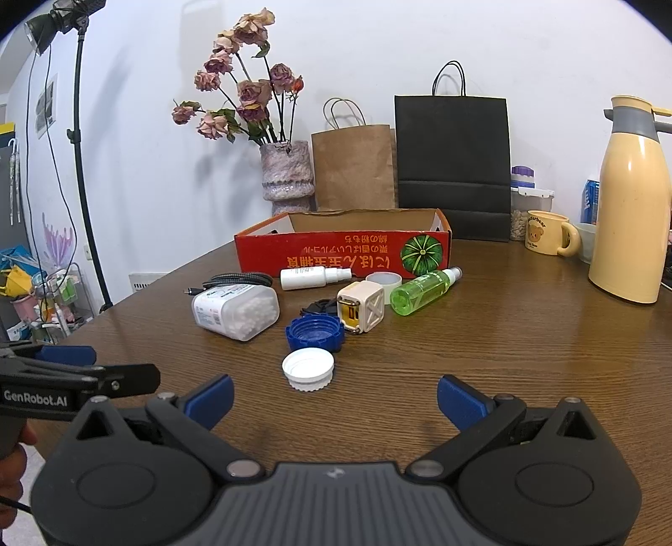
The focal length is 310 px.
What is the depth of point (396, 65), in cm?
60.5
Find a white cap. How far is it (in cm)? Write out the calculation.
Position in the image: (309, 368)
Edges: (282, 369), (332, 369)
Apparent size = 332 - 282 = 50 px
True size: about 4.0 cm
Depth = focal length * true size / apparent size = 310 * 4.0 / 50 = 24.8 cm
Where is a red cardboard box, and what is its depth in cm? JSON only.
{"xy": [404, 241], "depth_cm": 41.3}
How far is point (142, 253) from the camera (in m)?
1.127
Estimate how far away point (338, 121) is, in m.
0.716
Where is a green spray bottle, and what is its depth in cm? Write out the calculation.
Position in the image: (407, 298)
Edges: (419, 276), (433, 300)
Apparent size = sqrt((433 - 419)^2 + (300 - 276)^2) = 28 px
True size: about 3.2 cm
Depth = focal length * true size / apparent size = 310 * 3.2 / 28 = 35.4 cm
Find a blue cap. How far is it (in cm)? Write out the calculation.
Position in the image: (320, 330)
Edges: (285, 331), (344, 333)
Apparent size = sqrt((344 - 285)^2 + (333 - 331)^2) = 59 px
True size: about 5.4 cm
Depth = focal length * true size / apparent size = 310 * 5.4 / 59 = 28.4 cm
